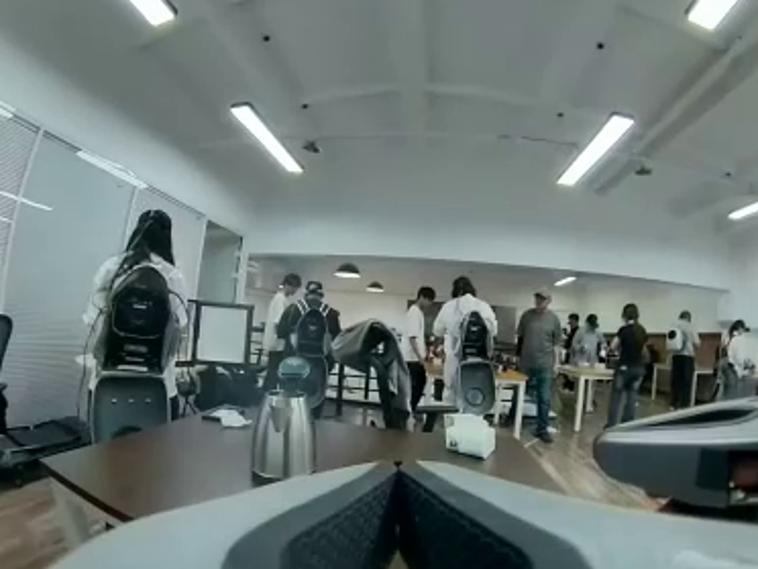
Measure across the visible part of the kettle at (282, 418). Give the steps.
Actual size ≈ 11.6 cm
Opposite edges: (259, 418), (310, 418)
Apparent size = 310 - 259 = 51 px
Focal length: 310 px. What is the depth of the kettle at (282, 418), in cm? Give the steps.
Distance from the camera = focal length × actual size / apparent size = 310 × 11.6 / 51 = 70.5 cm
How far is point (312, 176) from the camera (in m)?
4.457
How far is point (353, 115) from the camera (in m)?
3.437
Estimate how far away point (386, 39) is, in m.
2.325
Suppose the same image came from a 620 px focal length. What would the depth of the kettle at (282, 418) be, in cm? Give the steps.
Distance from the camera = focal length × actual size / apparent size = 620 × 11.6 / 51 = 141.0 cm
